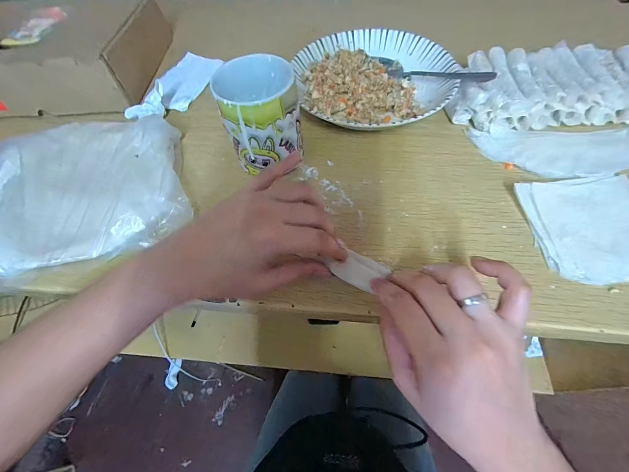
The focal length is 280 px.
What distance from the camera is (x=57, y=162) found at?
1.082 ft

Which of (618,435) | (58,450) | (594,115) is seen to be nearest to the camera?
(594,115)

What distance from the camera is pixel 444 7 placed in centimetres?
64.8

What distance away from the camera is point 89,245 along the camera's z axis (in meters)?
0.273

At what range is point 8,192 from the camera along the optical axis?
0.302 meters

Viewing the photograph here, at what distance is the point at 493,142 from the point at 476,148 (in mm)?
21

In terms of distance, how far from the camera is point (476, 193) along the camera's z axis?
0.296 meters

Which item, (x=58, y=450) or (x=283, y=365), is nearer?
(x=283, y=365)

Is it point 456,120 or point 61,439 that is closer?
point 456,120

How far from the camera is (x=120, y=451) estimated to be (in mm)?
1050

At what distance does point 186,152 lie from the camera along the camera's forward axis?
354mm

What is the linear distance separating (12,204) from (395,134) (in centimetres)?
42.8

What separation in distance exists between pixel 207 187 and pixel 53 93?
290mm

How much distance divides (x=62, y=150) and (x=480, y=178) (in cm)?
49.0

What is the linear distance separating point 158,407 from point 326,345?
88.4cm

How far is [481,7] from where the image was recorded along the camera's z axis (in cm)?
62.4

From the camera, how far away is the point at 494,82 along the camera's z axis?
342 millimetres

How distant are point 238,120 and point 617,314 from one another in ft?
1.170

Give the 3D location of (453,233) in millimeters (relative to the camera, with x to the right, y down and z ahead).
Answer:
(135, -3, 274)

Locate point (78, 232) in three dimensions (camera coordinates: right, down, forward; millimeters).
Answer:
(-232, -3, 278)

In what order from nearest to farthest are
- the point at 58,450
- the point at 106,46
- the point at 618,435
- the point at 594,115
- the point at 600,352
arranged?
the point at 594,115 < the point at 106,46 < the point at 600,352 < the point at 618,435 < the point at 58,450

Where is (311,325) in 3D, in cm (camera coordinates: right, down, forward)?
(-0.7, 22.2, 70.2)

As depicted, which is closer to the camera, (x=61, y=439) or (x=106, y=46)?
(x=106, y=46)
